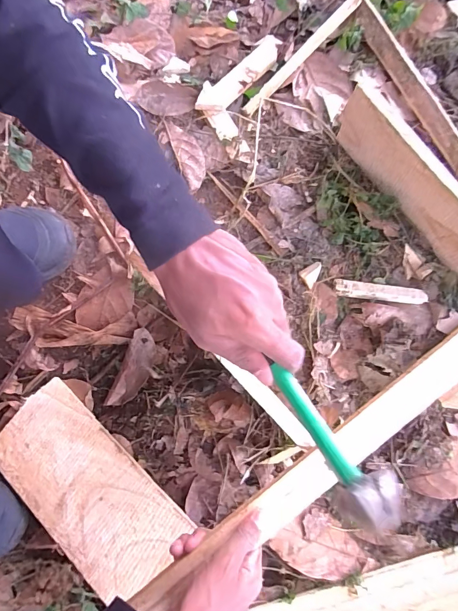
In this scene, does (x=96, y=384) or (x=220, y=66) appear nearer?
(x=96, y=384)

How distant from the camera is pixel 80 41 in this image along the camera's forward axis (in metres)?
0.25

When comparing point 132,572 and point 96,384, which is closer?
point 132,572

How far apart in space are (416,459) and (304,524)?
16.5cm

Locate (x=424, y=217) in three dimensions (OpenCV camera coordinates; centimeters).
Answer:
(25.6, -11.5, 49.0)

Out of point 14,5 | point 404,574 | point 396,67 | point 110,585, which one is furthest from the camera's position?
point 396,67

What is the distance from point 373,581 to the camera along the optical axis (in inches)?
17.18

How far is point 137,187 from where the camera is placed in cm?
25.1

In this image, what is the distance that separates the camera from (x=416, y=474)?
473 millimetres

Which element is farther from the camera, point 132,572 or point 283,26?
point 283,26

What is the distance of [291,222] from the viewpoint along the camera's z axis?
52.7 cm

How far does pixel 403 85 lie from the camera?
553 millimetres

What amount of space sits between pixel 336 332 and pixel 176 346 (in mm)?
221

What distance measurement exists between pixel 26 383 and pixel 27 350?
0.04 m

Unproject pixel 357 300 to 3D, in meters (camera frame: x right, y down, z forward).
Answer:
(0.179, -0.006, 0.517)

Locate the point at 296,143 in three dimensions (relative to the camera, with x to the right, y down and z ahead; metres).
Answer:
(0.100, -0.243, 0.556)

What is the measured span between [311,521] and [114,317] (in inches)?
14.27

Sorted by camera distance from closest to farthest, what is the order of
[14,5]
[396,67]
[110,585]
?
[14,5]
[110,585]
[396,67]

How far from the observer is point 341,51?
0.57 meters

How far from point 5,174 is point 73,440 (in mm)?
391

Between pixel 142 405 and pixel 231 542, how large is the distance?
21.1cm

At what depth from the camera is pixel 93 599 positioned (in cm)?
39.6

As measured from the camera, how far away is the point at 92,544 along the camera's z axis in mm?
411
